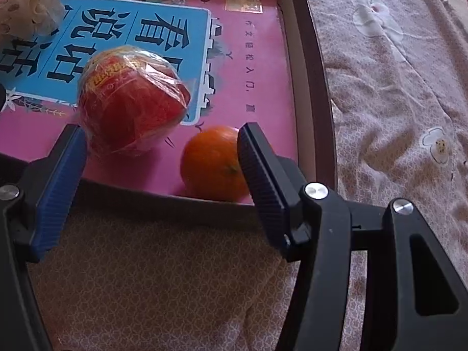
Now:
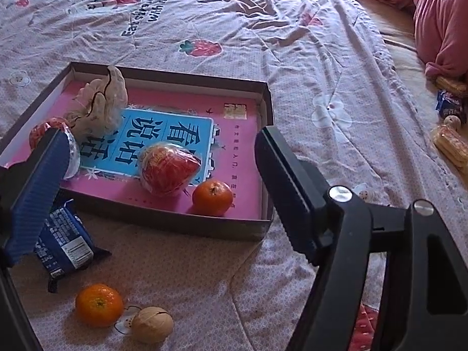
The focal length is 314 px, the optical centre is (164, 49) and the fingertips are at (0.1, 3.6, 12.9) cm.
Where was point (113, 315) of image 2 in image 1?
out of view
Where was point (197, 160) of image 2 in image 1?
[183, 78]
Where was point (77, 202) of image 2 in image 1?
out of view
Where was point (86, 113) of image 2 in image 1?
[5, 1]
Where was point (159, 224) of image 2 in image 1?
[118, 206]
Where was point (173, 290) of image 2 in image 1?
[138, 332]
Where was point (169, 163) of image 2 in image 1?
[122, 87]
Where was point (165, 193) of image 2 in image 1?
[122, 147]
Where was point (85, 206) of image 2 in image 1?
out of view
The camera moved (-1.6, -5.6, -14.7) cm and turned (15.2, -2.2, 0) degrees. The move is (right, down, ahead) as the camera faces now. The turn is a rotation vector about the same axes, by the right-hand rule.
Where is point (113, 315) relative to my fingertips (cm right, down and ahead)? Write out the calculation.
Same point in image 1: out of view, so can't triangulate
Estimated depth ≈ 17.9 cm
Right of the camera ≈ -4.0 cm
Down from the camera ≈ 21.0 cm
Offset = (right, down, depth) - fingertips = (-4.0, 21.0, 17.9) - (0.1, 3.6, 12.9) = (-4.1, 17.4, 5.0) cm
Between the fingers? no
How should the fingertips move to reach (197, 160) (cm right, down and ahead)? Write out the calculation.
Same point in image 1: (183, 78)
Lens distortion: small
Without the rotation = (183, 78) rotated by (-15.2, 2.2, 0) degrees = (197, 167)
Shift in y = 167 - 160 = 7 px, too small to triangulate
Estimated depth ≈ 27.8 cm
Right of the camera ≈ 3.1 cm
Down from the camera ≈ 10.4 cm
Offset = (right, down, depth) - fingertips = (3.1, 10.4, 27.8) - (0.1, 3.6, 12.9) = (3.0, 6.8, 14.9) cm
Between the fingers? no
